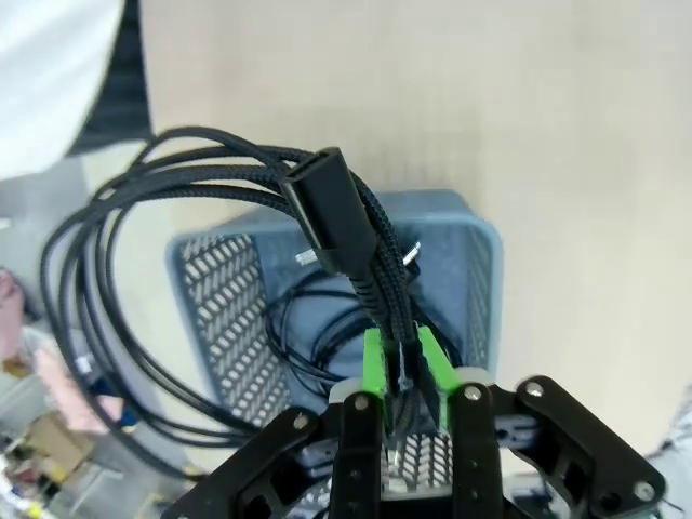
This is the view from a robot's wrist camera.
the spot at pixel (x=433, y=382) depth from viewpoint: 12 cm
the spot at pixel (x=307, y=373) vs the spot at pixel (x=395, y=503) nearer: the spot at pixel (x=395, y=503)
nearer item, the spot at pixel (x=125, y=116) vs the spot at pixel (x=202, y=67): the spot at pixel (x=202, y=67)
